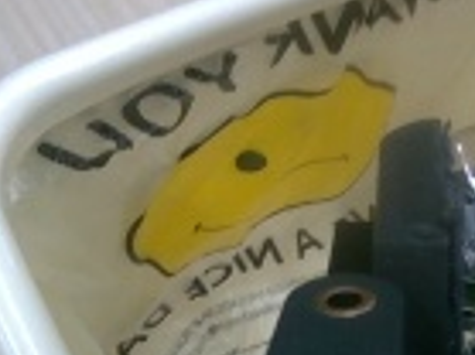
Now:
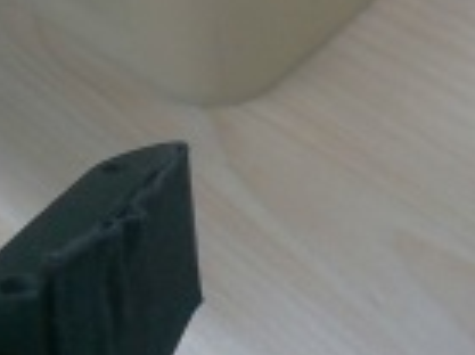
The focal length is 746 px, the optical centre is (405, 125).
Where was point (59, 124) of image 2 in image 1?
out of view
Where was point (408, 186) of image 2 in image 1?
out of view
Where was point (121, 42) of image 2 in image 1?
out of view
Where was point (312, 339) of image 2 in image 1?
out of view
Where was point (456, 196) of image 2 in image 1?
out of view
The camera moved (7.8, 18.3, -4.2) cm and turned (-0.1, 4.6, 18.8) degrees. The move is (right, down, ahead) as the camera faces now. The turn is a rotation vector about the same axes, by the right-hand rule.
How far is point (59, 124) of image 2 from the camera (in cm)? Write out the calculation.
Match in image 1: out of view, so can't triangulate
Depth by eye ≈ 22.7 cm
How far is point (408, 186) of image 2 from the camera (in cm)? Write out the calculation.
Match in image 1: out of view, so can't triangulate
Depth by eye ≈ 22.9 cm
